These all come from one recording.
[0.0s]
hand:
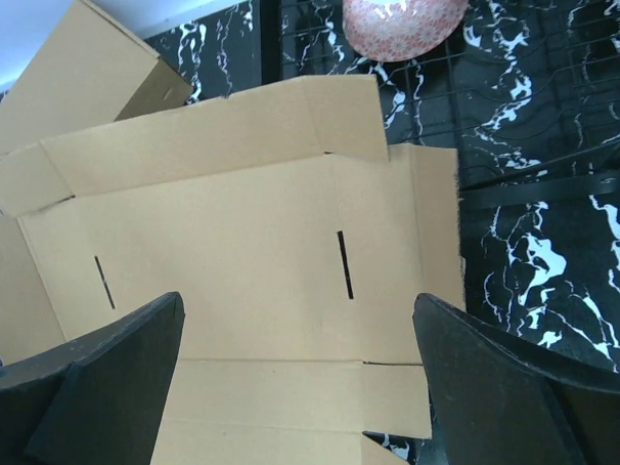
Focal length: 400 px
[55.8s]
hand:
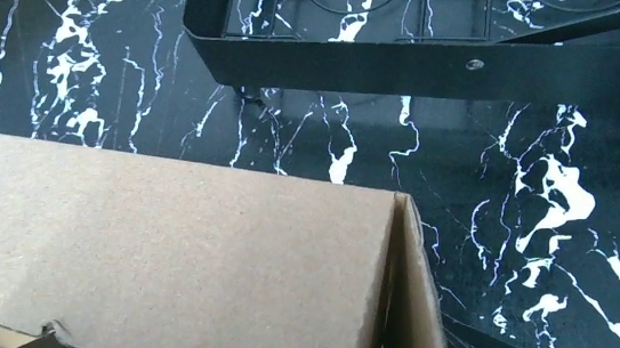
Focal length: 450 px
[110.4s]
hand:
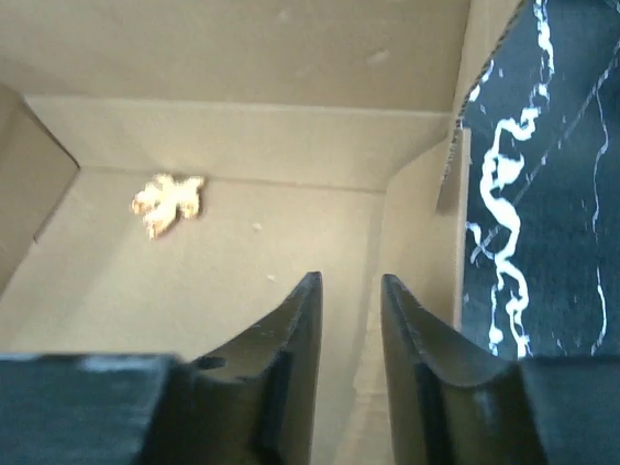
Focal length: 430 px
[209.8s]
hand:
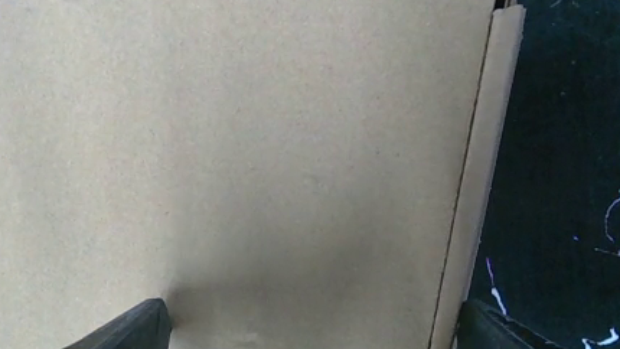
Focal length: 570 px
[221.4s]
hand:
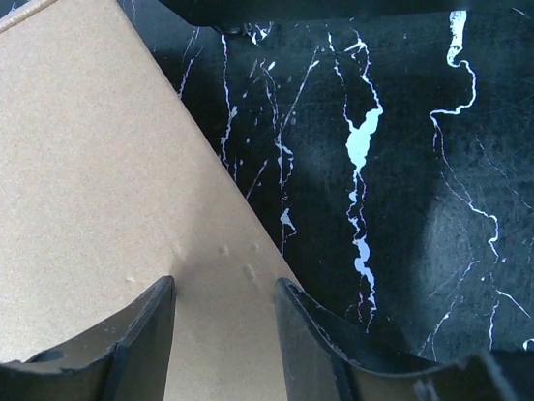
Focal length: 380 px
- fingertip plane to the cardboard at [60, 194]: 3.3 cm.
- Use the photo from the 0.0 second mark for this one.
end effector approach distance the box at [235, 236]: 15.1 cm.
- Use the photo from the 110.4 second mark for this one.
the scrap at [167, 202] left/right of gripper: Left.
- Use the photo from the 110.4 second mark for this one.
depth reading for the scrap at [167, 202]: 27.0 cm.
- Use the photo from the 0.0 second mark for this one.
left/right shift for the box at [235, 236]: 5.4 cm left.
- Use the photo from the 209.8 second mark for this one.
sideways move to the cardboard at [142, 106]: 4.4 cm left.
